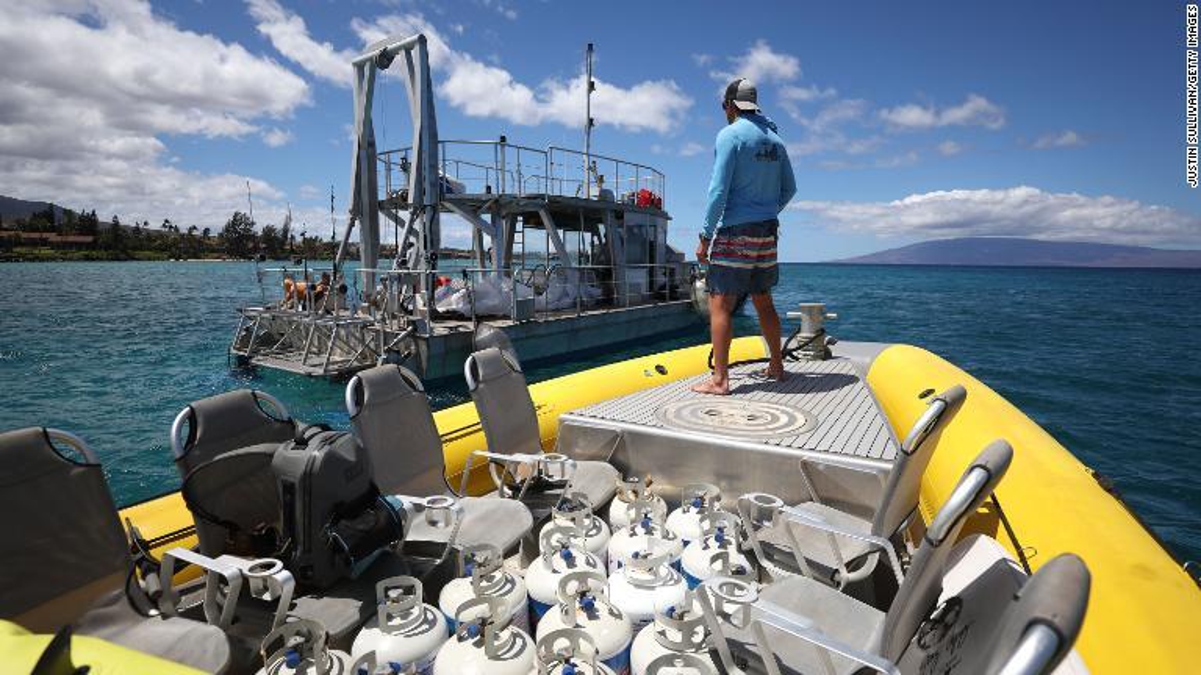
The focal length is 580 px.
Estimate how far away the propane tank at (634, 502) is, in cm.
310.0
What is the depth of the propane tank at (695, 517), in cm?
283.6
